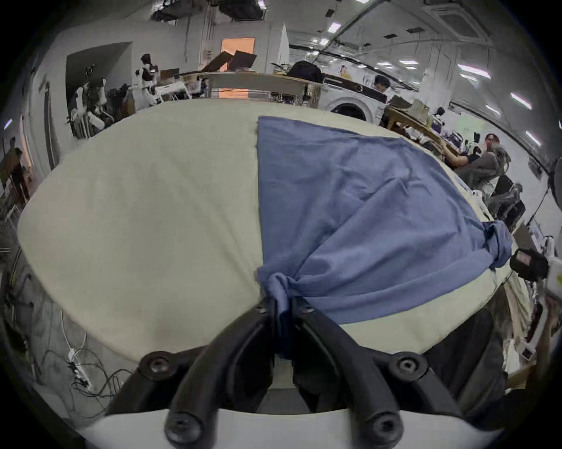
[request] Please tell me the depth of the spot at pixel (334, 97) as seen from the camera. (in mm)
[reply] 1036 millimeters
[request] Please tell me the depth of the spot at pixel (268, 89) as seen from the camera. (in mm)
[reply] 969 millimeters
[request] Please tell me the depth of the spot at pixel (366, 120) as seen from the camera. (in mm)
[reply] 1153 millimeters
